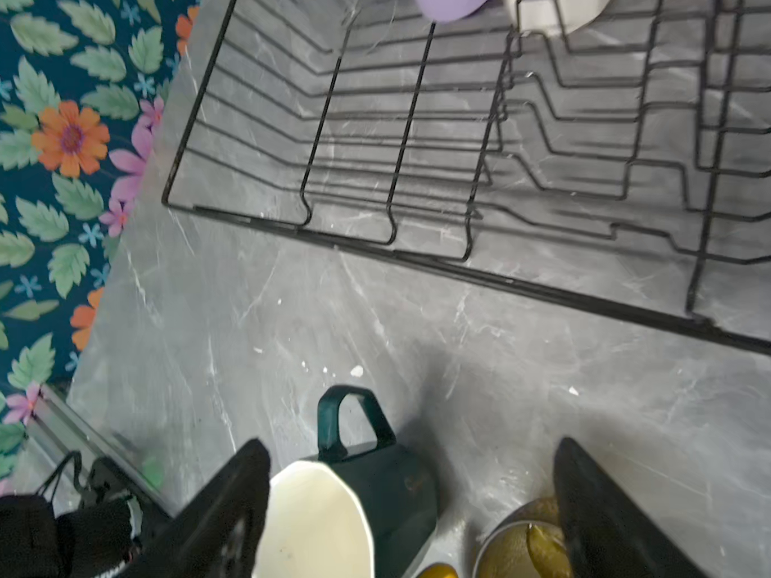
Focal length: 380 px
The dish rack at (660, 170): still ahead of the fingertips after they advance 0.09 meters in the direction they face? Yep.
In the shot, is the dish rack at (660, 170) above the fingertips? Yep.
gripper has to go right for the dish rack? Yep.
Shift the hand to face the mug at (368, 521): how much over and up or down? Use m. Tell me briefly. Move the gripper 0.017 meters left and 0.117 meters down.
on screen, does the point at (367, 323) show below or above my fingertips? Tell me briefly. The point at (367, 323) appears above the fingertips in the photo.
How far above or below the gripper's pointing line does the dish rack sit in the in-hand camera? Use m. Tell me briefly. Moving 0.015 meters up aligns it.
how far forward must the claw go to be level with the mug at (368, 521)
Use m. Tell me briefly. That'd be 0.051 meters.
